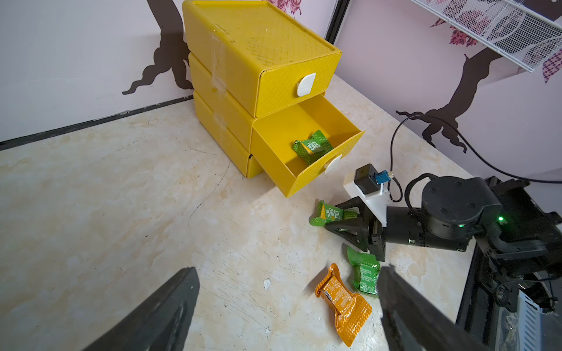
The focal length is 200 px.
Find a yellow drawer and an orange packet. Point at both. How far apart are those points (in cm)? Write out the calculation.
Yellow drawer: pixel (246, 163), depth ~ 36.7 cm
Orange packet: pixel (352, 309), depth ~ 30.1 cm
Difference across the image ~ 27.2 cm
Depth difference = 36.7 - 30.1 = 6.6 cm
Distance = sqrt(difference across the image**2 + depth difference**2) = sqrt(27.2**2 + 6.6**2) = 28.0 cm
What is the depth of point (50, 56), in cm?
34.1
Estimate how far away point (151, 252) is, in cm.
29.7
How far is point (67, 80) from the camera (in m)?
0.372
